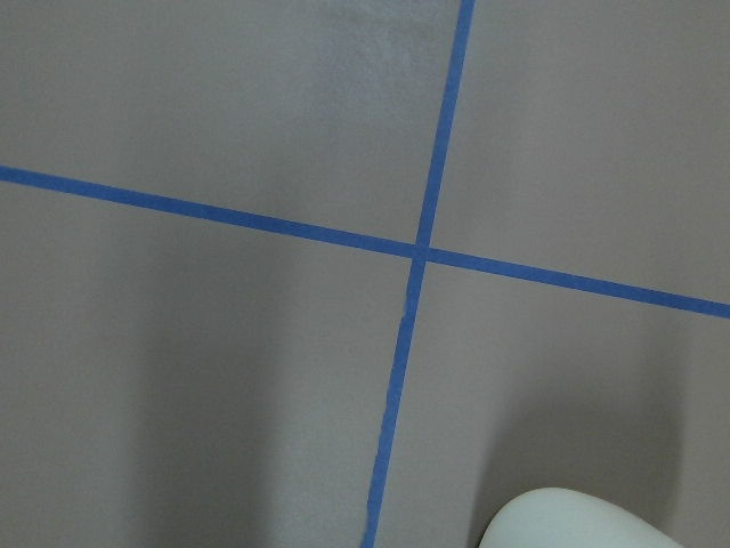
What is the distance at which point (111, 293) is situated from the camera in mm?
356

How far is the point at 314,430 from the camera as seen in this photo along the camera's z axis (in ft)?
1.189

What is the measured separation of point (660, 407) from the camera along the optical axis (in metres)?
0.379

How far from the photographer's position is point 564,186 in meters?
0.378

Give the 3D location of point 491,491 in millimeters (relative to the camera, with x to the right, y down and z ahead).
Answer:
(87, 153, 369)

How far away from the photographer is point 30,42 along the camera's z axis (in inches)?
14.05

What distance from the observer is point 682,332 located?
1.250 feet

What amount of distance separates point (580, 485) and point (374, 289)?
201 millimetres

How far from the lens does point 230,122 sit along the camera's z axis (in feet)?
1.194

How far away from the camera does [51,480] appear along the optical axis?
350mm

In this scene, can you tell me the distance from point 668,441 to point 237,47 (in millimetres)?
414

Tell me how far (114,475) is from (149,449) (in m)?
0.029

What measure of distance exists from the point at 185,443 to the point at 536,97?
0.344m

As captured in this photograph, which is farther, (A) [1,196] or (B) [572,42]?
(B) [572,42]

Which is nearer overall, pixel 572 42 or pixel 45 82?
pixel 45 82

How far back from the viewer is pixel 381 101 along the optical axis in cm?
37.1

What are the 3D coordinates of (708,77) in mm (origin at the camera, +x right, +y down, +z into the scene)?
(252, -144, 387)

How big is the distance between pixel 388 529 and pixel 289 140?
277 millimetres

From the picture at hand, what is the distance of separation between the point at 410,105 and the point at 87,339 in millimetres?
273

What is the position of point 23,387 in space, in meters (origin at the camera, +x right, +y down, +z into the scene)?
(-0.229, 0.077, 0.350)
